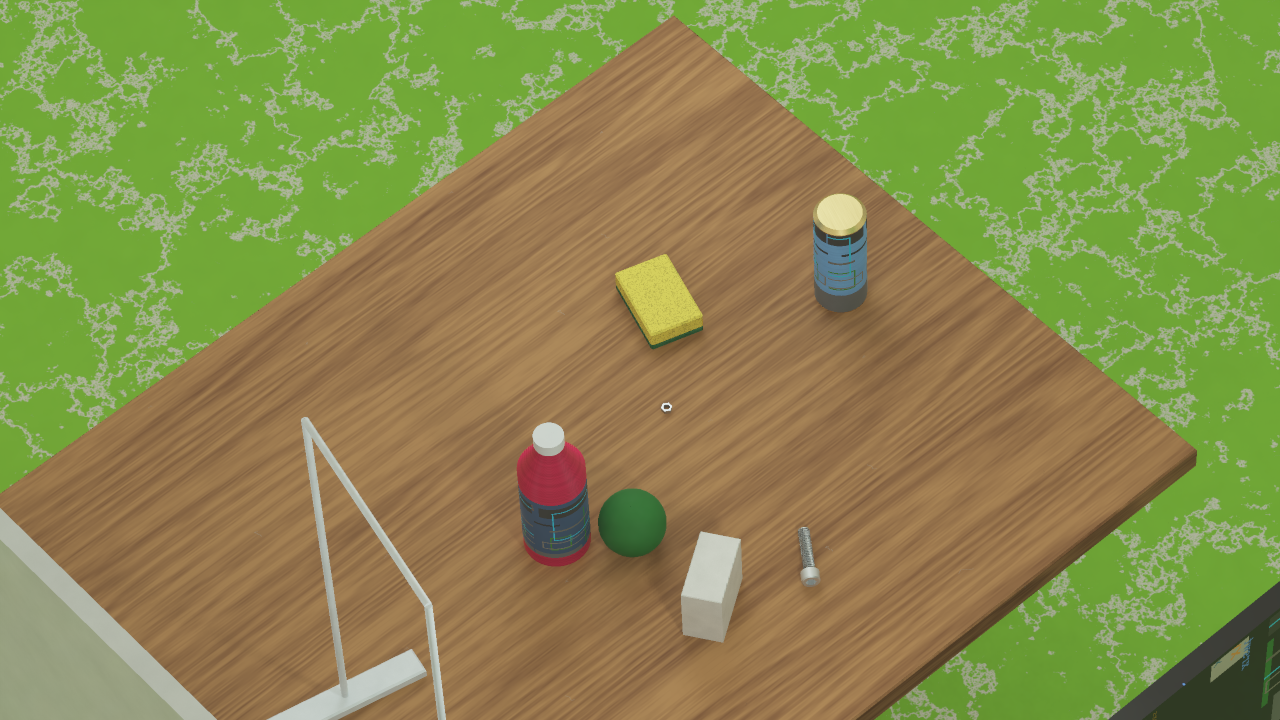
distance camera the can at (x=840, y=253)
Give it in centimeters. 541 centimeters
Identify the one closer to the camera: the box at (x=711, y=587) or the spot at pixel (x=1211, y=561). the box at (x=711, y=587)
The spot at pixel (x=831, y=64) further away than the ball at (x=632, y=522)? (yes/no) yes
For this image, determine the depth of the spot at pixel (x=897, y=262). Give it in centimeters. 553 centimeters
